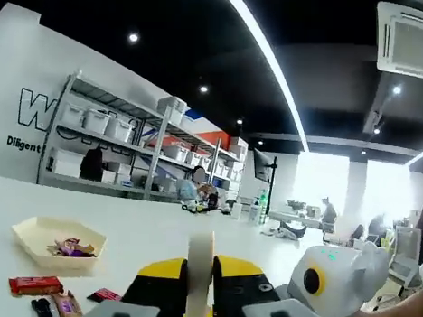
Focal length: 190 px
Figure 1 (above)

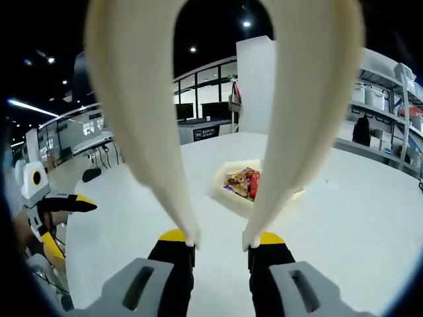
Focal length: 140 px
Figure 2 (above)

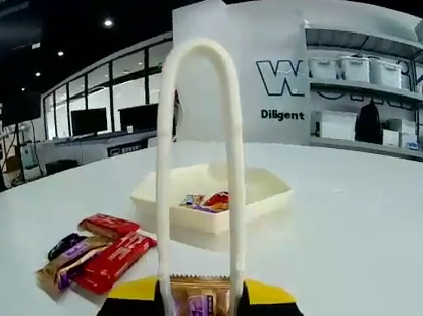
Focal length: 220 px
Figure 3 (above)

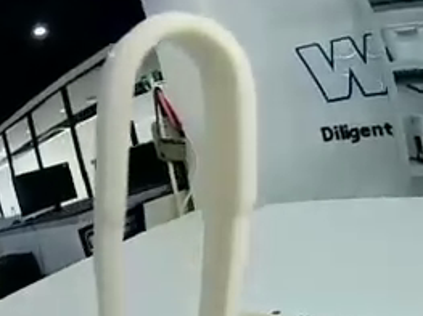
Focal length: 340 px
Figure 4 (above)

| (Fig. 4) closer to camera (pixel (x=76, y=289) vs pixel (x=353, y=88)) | pixel (x=76, y=289) |
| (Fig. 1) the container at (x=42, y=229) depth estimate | 0.28 m |
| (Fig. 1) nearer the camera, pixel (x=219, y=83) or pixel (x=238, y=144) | pixel (x=219, y=83) |
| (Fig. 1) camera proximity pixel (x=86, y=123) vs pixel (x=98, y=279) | pixel (x=98, y=279) |
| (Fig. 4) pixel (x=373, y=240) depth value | 0.47 m |
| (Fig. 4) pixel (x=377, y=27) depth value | 1.60 m |
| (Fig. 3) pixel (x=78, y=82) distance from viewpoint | 4.12 m |
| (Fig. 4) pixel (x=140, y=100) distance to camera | 3.65 m |
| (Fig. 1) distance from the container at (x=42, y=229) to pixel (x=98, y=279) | 0.21 m |
